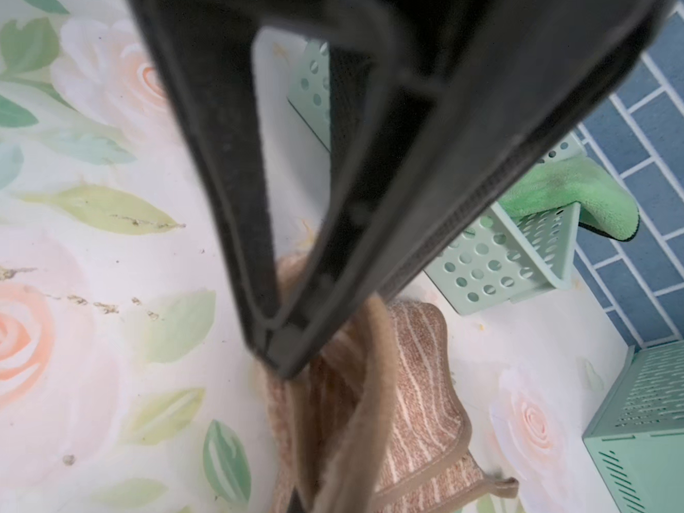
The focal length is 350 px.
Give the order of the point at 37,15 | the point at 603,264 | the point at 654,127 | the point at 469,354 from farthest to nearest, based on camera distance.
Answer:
the point at 603,264 > the point at 654,127 > the point at 469,354 > the point at 37,15

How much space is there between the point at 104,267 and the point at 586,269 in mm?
614

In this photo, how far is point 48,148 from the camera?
163 millimetres

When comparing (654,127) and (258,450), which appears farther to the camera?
(654,127)

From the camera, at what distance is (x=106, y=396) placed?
5.32 inches

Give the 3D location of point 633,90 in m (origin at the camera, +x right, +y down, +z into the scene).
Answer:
(0.353, -0.188, 0.474)

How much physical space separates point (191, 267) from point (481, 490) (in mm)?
224

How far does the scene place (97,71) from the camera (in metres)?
0.200

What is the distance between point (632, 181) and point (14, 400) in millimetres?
643

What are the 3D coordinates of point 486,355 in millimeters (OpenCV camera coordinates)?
(125, 83, 315)

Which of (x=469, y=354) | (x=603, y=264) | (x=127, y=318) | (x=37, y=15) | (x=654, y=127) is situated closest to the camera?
(x=127, y=318)

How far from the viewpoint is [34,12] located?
191 mm

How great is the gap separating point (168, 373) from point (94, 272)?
5.6 cm

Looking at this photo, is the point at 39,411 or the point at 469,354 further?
the point at 469,354

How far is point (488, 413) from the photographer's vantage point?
0.283 meters

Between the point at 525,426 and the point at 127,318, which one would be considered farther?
the point at 525,426

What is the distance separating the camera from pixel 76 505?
11.6 cm

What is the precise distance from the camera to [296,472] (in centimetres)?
9.0

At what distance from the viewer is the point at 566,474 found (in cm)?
31.1

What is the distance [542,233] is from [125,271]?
345 millimetres

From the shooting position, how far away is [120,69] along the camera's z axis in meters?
0.210

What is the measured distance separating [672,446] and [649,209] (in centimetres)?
30.8

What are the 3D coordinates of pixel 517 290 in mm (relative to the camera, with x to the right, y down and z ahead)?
(131, 26, 277)
